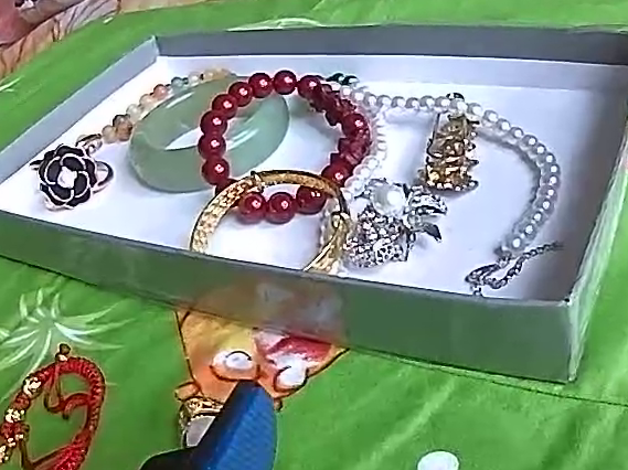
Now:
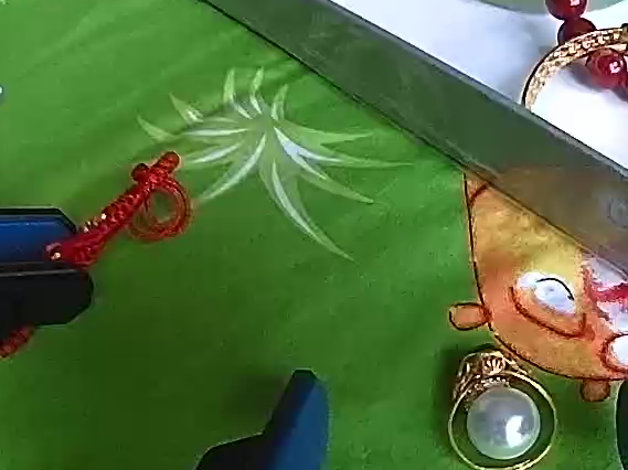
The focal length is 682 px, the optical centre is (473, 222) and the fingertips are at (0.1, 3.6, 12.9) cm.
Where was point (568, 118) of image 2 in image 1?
[232, 248]
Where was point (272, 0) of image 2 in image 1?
[37, 240]
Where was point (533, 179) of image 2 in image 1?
[217, 295]
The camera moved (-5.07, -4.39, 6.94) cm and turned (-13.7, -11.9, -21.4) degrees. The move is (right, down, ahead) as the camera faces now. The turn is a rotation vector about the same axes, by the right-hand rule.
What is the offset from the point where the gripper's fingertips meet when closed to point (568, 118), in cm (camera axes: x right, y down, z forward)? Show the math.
Match in image 1: (232, 248)
Lens distortion: too large to triangulate
Estimated depth ≈ 18.2 cm
Right of the camera = (x - centre x) · depth / focal length = (568 - 473) · 18.2 / 682 = 2.5 cm
Down from the camera = (y - centre y) · depth / focal length = (118 - 222) · 18.2 / 682 = -2.8 cm
From the fingertips = (right, down, depth) - fingertips = (2.5, -2.8, 18.2) - (0.1, 3.6, 12.9) = (2.4, -6.4, 5.3) cm
Between the fingers? no
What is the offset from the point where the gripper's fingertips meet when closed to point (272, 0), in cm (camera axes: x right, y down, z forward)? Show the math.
Match in image 1: (37, 240)
Lens distortion: too large to triangulate
Estimated depth ≈ 18.5 cm
Right of the camera ≈ -5.9 cm
Down from the camera ≈ -6.5 cm
From the fingertips = (right, down, depth) - fingertips = (-5.9, -6.5, 18.5) - (0.1, 3.6, 12.9) = (-6.0, -10.1, 5.6) cm
Between the fingers? no
